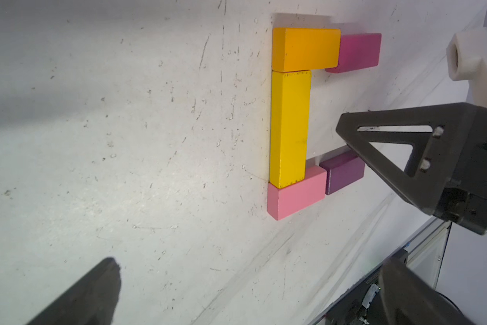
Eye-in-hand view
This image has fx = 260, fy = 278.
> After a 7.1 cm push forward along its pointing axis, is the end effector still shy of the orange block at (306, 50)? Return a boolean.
True
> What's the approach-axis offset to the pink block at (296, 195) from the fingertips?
Approx. 11.9 cm.
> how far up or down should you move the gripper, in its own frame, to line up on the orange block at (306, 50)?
4.5 cm up.
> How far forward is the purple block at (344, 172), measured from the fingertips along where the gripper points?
Approx. 15.8 cm.
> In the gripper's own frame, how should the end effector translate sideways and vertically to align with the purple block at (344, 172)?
9.4 cm right, 7.5 cm down.
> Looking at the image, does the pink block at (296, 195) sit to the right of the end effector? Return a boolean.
True
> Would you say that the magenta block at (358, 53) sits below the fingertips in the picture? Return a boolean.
False.
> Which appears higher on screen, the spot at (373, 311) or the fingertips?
The fingertips.
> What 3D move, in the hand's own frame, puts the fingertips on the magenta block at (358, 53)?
9.5 cm right, 3.5 cm up, 17.5 cm forward.
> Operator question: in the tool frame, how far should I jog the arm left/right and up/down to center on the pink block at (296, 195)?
3.9 cm right, 7.0 cm down.
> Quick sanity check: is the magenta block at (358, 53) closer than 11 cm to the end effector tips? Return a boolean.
False
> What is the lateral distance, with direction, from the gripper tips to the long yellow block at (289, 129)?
2.9 cm right.
